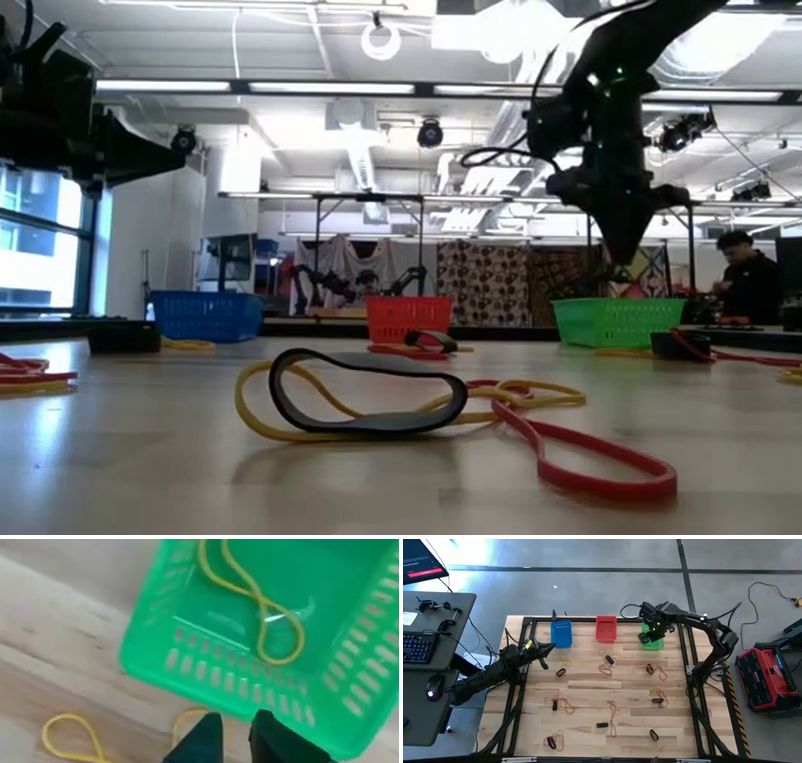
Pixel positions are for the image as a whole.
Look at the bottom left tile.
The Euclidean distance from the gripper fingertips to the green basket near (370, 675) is 0.088 metres.
